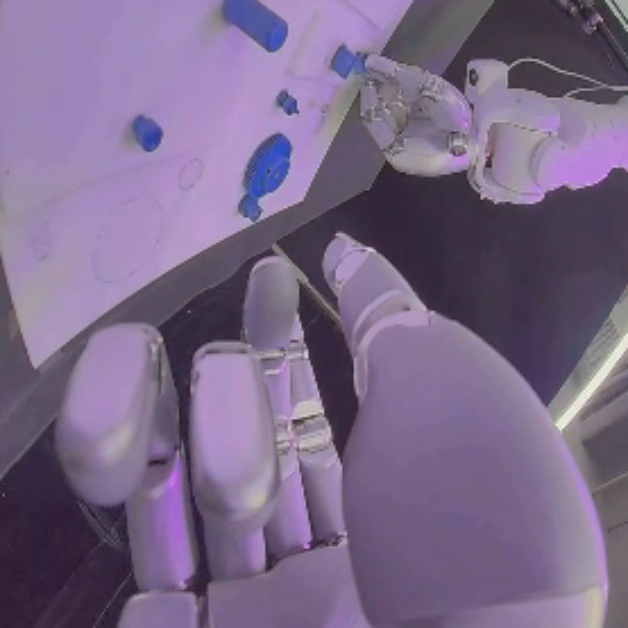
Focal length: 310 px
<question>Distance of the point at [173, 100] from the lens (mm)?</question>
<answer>169 mm.</answer>
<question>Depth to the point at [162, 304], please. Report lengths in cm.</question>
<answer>The depth is 32.6 cm.</answer>
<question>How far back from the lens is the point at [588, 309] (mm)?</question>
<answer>806 mm or so.</answer>
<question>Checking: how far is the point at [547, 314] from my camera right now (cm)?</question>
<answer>It's about 85.3 cm away.</answer>
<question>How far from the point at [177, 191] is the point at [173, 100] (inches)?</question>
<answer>Estimated: 3.0 in.</answer>
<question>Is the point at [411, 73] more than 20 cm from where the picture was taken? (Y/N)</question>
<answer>Y</answer>
